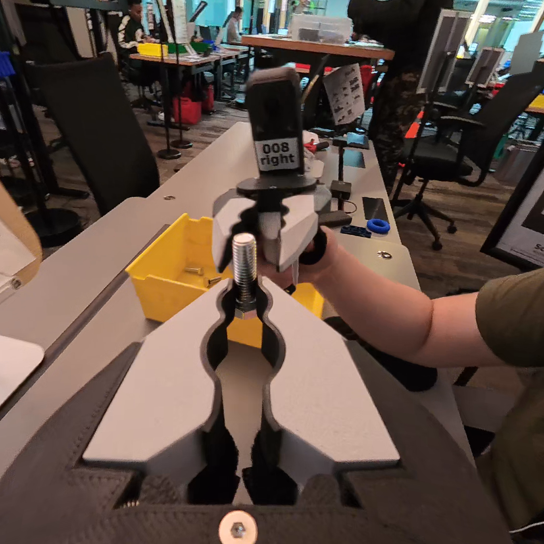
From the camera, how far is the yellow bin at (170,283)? 44.7 cm
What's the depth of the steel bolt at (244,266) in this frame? 13.1 cm
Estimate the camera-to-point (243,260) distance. 13.0 cm
